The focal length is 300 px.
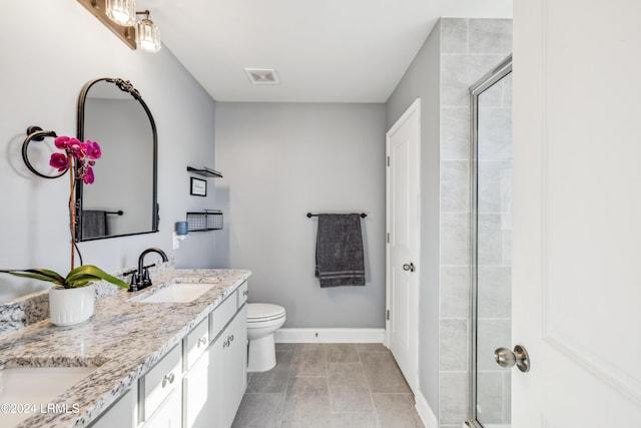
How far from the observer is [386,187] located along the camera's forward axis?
293 cm

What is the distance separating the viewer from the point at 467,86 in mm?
1692

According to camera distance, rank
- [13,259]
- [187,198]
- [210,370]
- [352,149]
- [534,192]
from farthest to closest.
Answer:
[352,149]
[187,198]
[210,370]
[13,259]
[534,192]

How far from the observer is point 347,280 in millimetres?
2900

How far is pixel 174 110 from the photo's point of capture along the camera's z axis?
84.5 inches

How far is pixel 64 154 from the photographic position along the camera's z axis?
1123 mm

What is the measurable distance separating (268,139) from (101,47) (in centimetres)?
163

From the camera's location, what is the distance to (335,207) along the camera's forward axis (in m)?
2.98

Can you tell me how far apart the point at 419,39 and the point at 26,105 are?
2.02 metres

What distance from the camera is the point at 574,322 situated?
0.58 m

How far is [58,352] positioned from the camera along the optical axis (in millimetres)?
846

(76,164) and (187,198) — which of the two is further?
(187,198)

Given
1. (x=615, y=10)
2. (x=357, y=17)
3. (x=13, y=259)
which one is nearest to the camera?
(x=615, y=10)

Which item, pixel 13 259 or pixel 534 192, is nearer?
pixel 534 192

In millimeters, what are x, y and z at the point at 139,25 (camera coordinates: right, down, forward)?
(-864, -900, 1436)

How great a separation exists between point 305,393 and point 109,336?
158 centimetres

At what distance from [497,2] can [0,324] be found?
2.51m

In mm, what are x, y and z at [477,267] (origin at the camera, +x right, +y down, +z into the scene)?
(872, 295, 1671)

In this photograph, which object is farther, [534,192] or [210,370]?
[210,370]

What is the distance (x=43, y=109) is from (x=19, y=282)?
64 centimetres

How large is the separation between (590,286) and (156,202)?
80.4 inches

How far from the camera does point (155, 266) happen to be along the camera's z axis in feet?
6.13

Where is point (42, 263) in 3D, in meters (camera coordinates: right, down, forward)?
(-1.05, 0.19, 1.14)
